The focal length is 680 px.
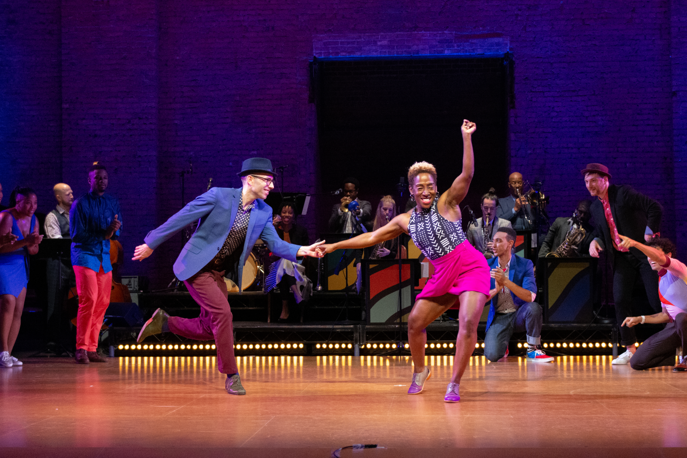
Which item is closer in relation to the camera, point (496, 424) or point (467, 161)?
point (496, 424)

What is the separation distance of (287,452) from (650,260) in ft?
14.2

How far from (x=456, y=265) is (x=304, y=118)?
618cm

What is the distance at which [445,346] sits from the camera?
7.47 meters

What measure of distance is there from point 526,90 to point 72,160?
6.91 meters

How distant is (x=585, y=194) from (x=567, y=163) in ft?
1.70

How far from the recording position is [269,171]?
5.25m

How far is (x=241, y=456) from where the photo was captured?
10.6 feet

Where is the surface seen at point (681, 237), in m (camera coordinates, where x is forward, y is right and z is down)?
(9.67, 4.80, 0.12)

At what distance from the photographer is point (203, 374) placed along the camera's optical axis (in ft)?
20.8

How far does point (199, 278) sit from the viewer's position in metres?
5.10

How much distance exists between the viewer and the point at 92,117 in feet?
33.9

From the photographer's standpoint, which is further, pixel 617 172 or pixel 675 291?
pixel 617 172

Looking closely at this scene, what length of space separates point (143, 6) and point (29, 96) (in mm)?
2296

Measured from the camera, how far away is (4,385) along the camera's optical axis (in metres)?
5.57

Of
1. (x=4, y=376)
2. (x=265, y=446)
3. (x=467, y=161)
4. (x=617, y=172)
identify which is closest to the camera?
(x=265, y=446)

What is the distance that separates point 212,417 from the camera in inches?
166

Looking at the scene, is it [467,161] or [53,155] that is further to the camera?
[53,155]

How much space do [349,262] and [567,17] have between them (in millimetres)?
5204

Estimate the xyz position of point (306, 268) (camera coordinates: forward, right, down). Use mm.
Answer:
(8312, -453, 489)

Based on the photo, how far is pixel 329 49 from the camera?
34.1 feet

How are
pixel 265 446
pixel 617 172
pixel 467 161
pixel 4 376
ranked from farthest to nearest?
pixel 617 172, pixel 4 376, pixel 467 161, pixel 265 446

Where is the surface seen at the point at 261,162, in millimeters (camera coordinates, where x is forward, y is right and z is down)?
(5266, -633, -514)
